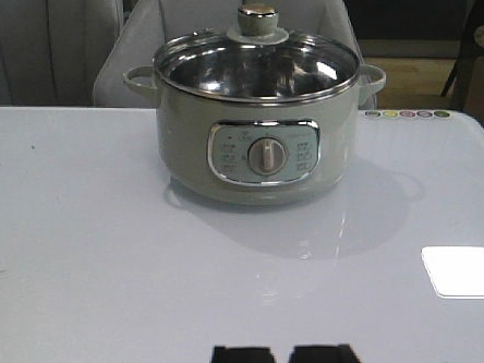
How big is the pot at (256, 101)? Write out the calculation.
Physical size ≈ 25.2 cm
Opposite edges: (154, 58), (348, 159)
Size in the image = sqrt((348 - 154)^2 + (159 - 58)^2) = 219 px
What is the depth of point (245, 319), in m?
0.488
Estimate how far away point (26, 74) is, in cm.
144.8
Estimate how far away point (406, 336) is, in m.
0.481
